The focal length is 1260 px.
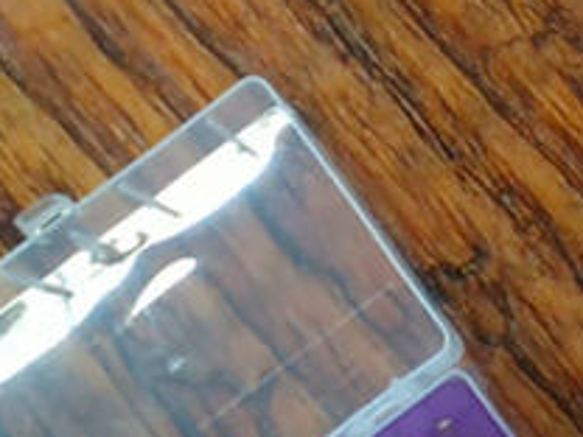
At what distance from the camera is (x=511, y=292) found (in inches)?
12.83

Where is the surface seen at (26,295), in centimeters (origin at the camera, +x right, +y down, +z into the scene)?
(-6.7, 2.0, 34.6)

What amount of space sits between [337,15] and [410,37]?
2.0cm

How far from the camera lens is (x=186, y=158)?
33.9 centimetres

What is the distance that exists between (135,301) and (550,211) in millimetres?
111

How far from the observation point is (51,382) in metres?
0.346

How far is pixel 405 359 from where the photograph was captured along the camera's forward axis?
33.0 centimetres

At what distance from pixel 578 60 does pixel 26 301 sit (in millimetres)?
157

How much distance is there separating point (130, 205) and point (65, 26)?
51mm

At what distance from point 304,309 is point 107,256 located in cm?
5.3

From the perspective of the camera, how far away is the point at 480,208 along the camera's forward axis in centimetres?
32.8

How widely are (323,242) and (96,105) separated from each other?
2.76 inches

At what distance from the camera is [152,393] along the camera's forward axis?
0.341 metres

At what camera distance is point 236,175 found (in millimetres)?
339

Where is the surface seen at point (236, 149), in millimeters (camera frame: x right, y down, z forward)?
(-14, -18, 339)

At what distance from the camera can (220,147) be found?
1.114 ft

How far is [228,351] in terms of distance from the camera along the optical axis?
0.338 meters

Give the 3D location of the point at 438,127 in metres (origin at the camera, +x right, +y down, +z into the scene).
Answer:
(0.038, -0.024, 0.331)
